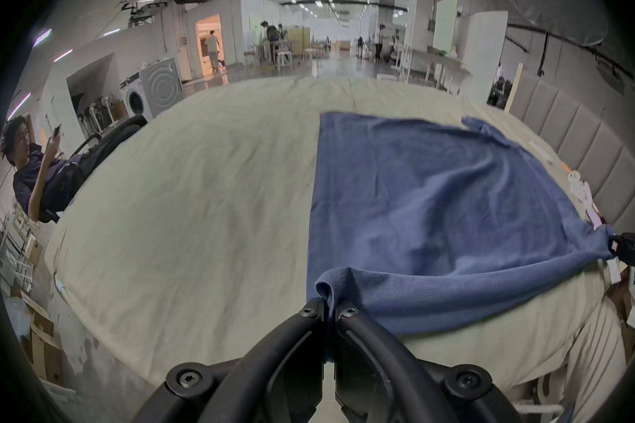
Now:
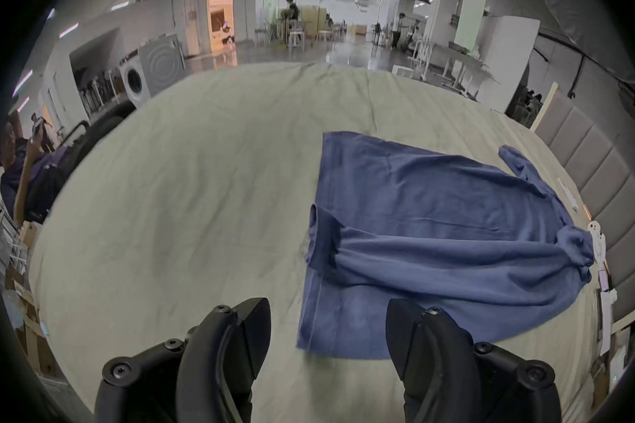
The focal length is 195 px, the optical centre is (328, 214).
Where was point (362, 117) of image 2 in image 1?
[347, 106]
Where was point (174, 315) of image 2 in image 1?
[220, 208]
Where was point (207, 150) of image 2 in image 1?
[235, 130]
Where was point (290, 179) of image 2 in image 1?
[300, 137]
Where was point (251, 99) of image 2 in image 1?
[260, 102]
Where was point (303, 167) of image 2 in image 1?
[307, 131]
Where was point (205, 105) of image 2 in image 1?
[222, 108]
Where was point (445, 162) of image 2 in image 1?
[409, 124]
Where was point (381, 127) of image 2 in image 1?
[361, 111]
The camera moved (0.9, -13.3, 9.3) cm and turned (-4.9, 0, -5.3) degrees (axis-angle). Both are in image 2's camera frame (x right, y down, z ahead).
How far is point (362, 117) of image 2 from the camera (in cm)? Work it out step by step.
In image 1: (347, 106)
Lens distortion: too large to triangulate
Estimated depth ≈ 35.2 cm
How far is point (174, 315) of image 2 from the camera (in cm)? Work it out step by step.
In image 1: (220, 208)
Lens distortion: too large to triangulate
Estimated depth ≈ 12.9 cm
